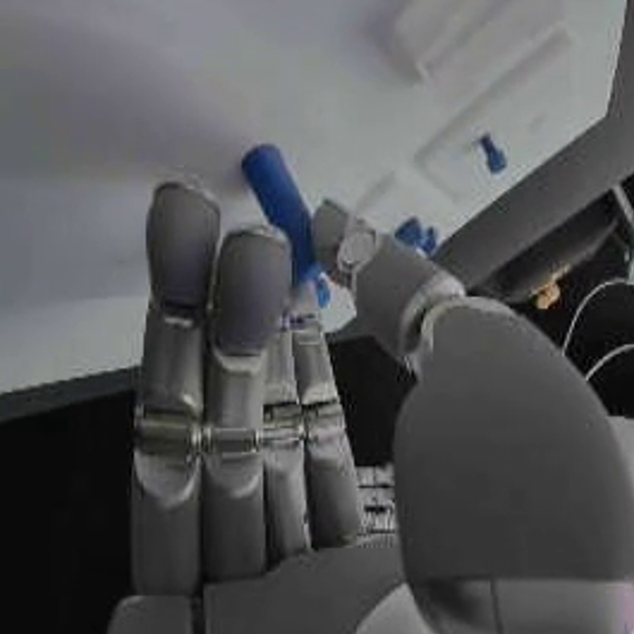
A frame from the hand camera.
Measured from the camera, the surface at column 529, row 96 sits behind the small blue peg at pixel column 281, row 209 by 3 centimetres.
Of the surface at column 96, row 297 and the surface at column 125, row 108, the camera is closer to the surface at column 125, row 108.
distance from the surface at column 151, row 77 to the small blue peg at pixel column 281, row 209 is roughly 6 centimetres
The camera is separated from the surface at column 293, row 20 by 10 centimetres.
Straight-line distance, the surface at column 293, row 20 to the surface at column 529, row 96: 15 centimetres.
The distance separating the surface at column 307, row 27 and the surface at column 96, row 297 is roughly 15 centimetres.
